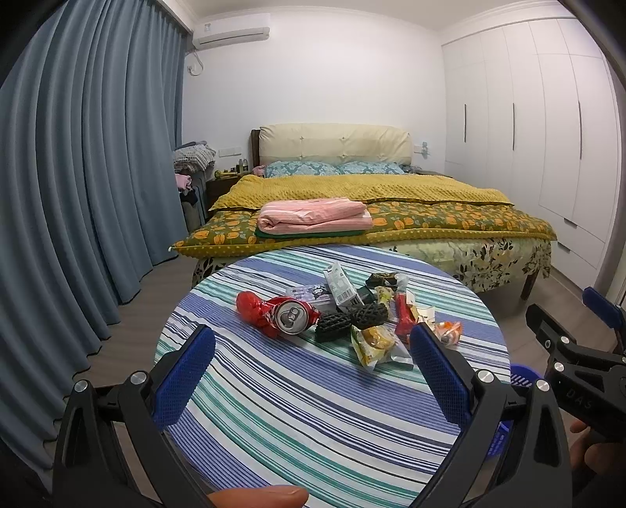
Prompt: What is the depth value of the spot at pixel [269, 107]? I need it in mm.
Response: I'd say 2210 millimeters.

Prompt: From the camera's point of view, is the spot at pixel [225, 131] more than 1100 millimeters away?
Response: Yep.

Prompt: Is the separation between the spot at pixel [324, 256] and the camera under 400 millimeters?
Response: Nope.

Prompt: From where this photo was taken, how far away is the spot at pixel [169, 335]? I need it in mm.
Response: The spot at pixel [169, 335] sits about 386 millimeters away.

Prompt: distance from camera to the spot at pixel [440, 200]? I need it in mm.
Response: It's 1162 millimeters away.

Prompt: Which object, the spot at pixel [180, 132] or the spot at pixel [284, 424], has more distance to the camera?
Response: The spot at pixel [180, 132] is the more distant one.

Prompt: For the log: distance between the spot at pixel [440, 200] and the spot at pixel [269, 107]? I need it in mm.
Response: approx 2080 millimeters

